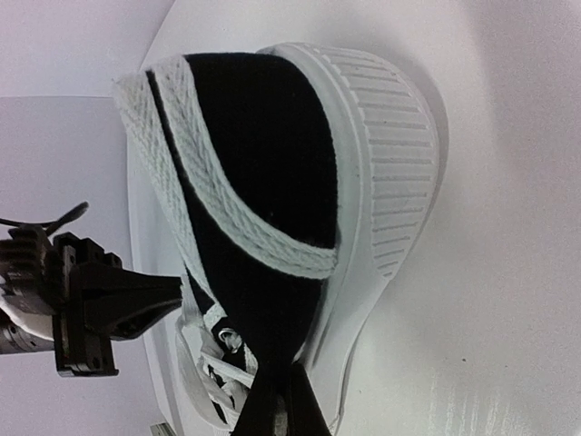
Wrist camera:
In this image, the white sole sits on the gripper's right.
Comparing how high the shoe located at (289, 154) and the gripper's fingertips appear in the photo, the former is higher.
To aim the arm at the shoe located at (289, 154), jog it 0 centimetres right and 7 centimetres up.
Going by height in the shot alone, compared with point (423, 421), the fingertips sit higher.
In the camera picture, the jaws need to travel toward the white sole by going up.
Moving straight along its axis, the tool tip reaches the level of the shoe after 1 centimetre.
